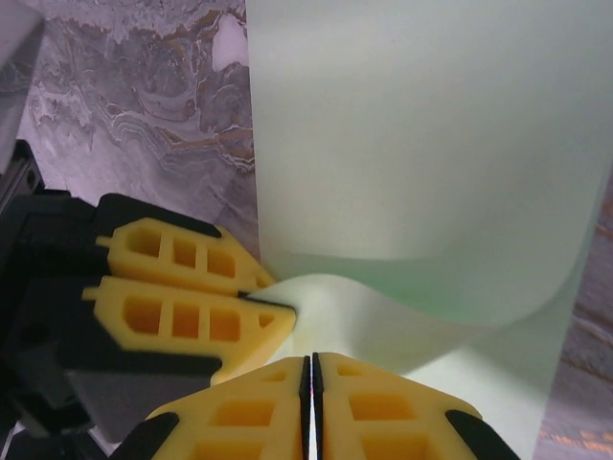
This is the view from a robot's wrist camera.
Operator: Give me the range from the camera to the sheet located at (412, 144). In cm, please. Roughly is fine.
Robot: Estimated at 10 cm.
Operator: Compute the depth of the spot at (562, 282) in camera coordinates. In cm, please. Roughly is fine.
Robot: Looks like 8 cm.
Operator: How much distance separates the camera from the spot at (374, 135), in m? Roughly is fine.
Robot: 0.10 m.
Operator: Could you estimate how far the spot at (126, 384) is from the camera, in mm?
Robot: The depth is 91 mm.
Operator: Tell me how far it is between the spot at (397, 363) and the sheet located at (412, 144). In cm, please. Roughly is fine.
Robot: I get 6 cm.
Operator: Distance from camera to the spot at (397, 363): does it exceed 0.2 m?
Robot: no
